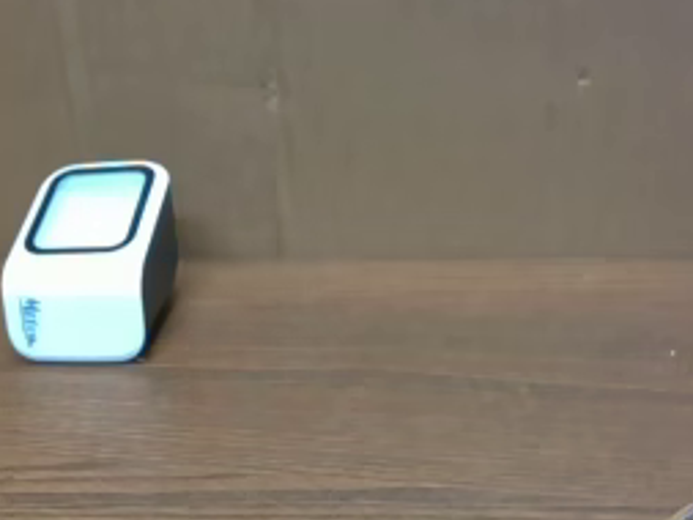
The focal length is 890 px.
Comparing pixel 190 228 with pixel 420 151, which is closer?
pixel 420 151

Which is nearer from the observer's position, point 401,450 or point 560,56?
point 401,450

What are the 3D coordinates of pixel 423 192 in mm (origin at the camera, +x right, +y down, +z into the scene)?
(47, -44, 621)

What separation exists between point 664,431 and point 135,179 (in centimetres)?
33.4

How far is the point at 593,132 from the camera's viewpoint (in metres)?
0.589

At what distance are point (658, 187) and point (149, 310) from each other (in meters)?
0.324

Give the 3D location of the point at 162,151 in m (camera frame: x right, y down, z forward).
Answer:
(-0.134, -0.078, 0.638)

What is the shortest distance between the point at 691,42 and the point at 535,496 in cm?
30.4

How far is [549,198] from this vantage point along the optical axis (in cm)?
60.9

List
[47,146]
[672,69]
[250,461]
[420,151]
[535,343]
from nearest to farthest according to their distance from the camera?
1. [250,461]
2. [535,343]
3. [672,69]
4. [420,151]
5. [47,146]

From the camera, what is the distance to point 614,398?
0.462 metres

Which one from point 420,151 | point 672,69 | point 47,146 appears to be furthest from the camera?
point 47,146

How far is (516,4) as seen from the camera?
22.33 inches

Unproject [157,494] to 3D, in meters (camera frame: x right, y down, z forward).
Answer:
(-0.088, 0.109, 0.399)

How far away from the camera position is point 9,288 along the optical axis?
19.90 inches

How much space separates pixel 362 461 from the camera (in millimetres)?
419

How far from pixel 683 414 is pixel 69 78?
1.465 ft

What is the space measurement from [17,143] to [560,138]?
0.384 m

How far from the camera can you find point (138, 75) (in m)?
0.619

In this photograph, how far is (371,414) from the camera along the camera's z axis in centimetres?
45.6

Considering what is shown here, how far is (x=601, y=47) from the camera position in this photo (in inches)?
22.46

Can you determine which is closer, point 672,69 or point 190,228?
point 672,69

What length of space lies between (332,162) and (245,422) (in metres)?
0.230
